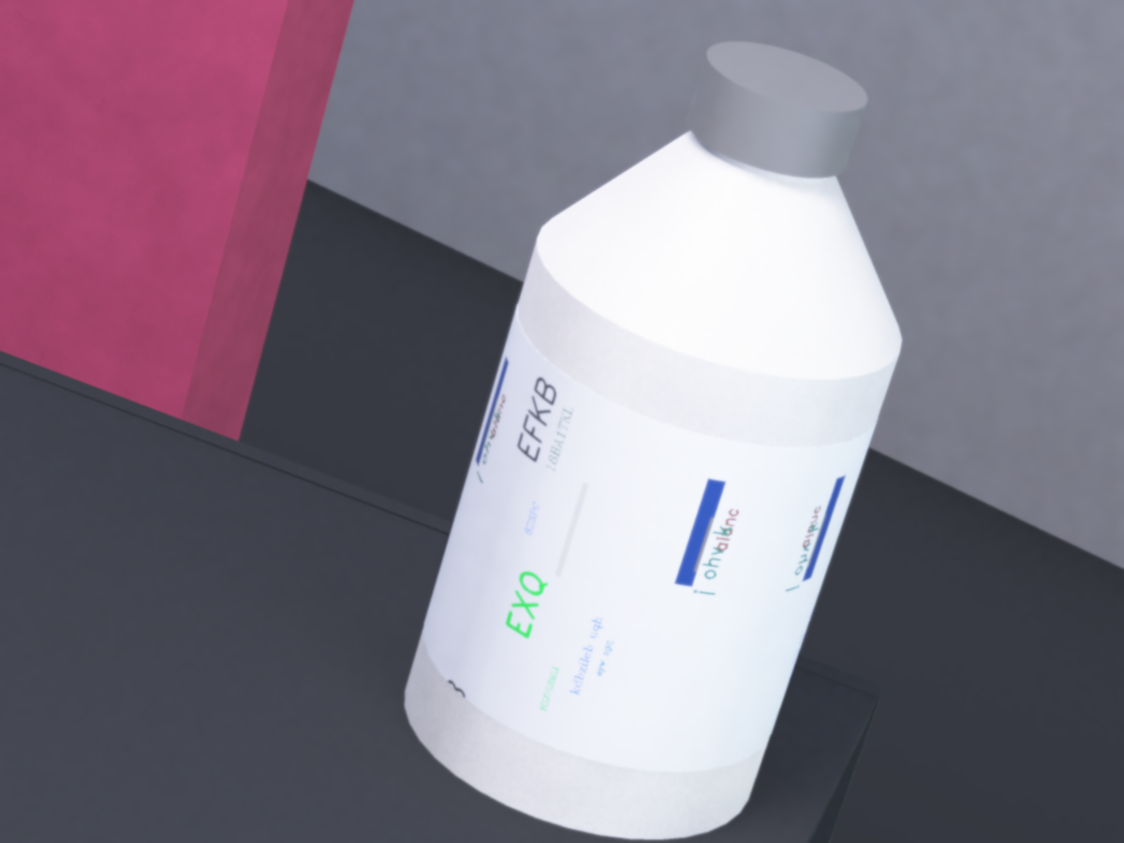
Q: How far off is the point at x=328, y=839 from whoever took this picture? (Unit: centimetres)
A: 68.8cm.
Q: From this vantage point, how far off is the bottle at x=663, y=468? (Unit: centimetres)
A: 68.4cm.
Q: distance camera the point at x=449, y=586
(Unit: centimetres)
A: 72.2cm.
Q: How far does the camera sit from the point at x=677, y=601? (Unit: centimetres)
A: 69.5cm.
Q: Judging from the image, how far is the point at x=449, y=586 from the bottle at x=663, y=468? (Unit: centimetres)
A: 5.8cm.
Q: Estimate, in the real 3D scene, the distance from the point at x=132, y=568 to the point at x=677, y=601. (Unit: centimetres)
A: 12.3cm.
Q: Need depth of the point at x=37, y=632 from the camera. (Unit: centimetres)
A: 72.7cm.
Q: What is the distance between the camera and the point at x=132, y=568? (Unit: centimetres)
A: 75.9cm.
